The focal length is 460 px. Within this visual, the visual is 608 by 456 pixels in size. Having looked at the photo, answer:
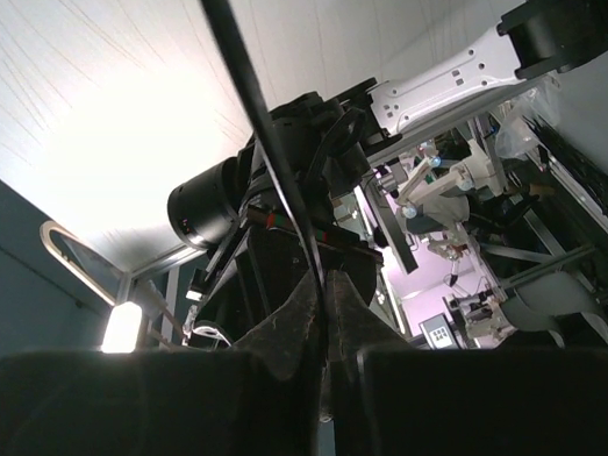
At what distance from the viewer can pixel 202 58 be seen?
2.388 feet

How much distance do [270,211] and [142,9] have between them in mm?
582

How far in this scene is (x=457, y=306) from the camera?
3764 mm

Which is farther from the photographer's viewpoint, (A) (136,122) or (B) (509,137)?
(B) (509,137)

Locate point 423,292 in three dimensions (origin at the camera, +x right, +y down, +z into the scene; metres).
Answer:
(1.046, 0.562, 3.941)

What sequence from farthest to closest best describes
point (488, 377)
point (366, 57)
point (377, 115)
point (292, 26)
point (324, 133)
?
1. point (366, 57)
2. point (292, 26)
3. point (377, 115)
4. point (324, 133)
5. point (488, 377)

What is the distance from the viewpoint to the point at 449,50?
0.760m

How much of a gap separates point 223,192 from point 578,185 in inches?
30.14

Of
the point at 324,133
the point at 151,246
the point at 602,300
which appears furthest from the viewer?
the point at 602,300

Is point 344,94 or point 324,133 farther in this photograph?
point 344,94

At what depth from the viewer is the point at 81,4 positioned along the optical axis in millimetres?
656

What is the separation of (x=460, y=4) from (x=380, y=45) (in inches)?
5.60

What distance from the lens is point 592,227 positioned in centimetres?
323.6

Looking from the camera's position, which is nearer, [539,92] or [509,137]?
[539,92]

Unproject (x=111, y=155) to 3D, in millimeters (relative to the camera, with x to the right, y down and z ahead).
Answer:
(-346, -131, 833)

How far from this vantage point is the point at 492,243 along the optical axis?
4.062 metres

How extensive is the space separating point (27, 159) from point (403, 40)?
685 millimetres

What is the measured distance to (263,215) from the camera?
0.731 feet

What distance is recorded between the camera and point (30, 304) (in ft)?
12.269

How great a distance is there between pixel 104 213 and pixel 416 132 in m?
0.633

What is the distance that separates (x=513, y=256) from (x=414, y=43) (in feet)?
12.107

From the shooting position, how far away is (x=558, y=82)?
2.372 ft

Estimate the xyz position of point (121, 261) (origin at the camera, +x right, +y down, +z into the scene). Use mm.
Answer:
(-400, 72, 1025)
